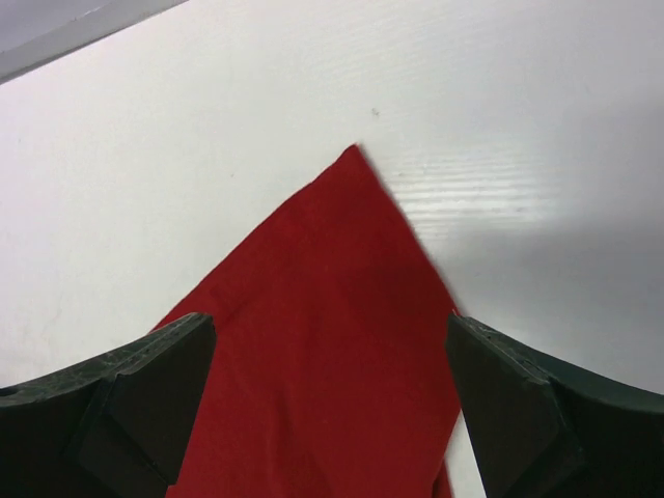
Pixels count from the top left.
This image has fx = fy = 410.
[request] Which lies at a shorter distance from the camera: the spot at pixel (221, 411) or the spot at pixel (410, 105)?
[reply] the spot at pixel (410, 105)
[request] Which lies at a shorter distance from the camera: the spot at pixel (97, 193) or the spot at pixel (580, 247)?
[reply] the spot at pixel (580, 247)
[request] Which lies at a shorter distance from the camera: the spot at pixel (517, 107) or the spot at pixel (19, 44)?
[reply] the spot at pixel (517, 107)
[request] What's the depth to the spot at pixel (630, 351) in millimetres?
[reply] 163 millimeters
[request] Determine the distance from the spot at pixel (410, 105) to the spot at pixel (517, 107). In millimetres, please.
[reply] 48 millimeters
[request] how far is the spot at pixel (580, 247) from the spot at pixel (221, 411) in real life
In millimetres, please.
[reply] 239 millimeters
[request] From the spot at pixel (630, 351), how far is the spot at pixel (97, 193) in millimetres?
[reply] 353 millimeters
